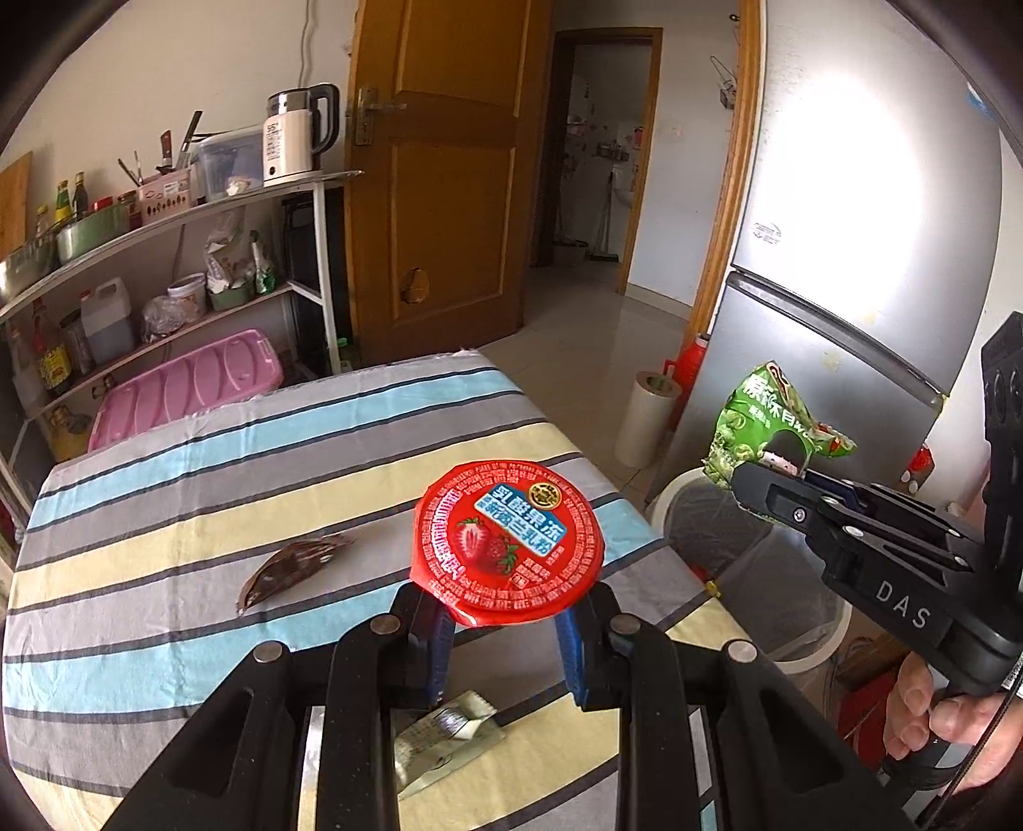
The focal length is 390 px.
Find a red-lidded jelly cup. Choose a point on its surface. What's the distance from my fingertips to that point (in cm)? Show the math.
Where the fingertips would meet: pixel (506, 549), depth ≈ 13.1 cm
Red-lidded jelly cup: pixel (506, 543), depth ≈ 8.8 cm
Ahead = object depth − fingertip depth = 8.8 − 13.1 = -4.3 cm
Right of the fingertips ≈ 0.0 cm
Down from the fingertips ≈ -1.3 cm
Straight-line distance = √(ahead² + right² + down²) = √((-4.3)² + 0.0² + (-1.3)²) = 4.5 cm
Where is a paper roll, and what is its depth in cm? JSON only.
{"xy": [655, 394], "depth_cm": 92.4}
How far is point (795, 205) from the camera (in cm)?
41.4
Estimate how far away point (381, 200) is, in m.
0.913
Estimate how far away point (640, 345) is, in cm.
177.5
